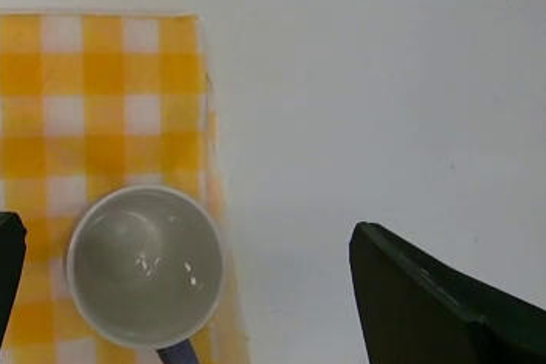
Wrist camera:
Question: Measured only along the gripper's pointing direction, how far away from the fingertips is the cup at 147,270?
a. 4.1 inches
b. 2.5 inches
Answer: a.

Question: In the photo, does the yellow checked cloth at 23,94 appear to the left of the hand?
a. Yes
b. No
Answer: a.

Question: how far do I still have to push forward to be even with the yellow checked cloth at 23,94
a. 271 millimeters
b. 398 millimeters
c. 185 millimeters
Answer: c.

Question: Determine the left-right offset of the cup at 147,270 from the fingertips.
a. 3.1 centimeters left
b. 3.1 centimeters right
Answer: a.

